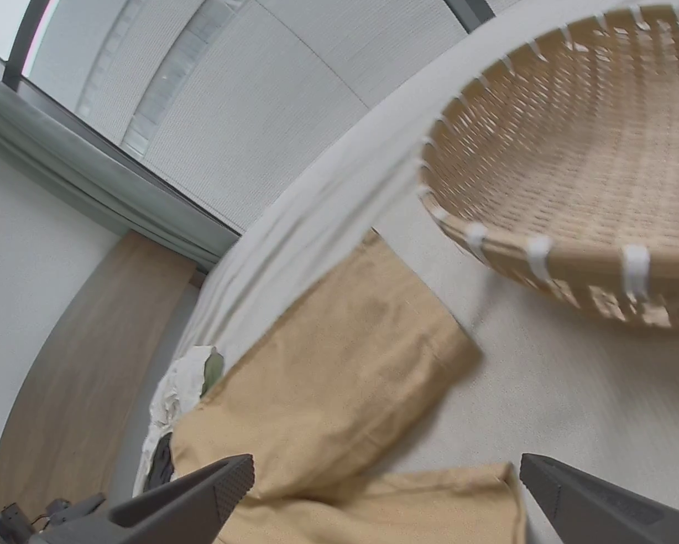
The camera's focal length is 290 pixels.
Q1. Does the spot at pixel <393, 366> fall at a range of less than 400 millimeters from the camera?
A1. Yes.

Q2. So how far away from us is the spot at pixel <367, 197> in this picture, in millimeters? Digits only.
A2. 435

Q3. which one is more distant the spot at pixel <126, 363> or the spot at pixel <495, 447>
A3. spot at pixel <126, 363>

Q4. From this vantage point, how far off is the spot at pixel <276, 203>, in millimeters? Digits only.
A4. 1137

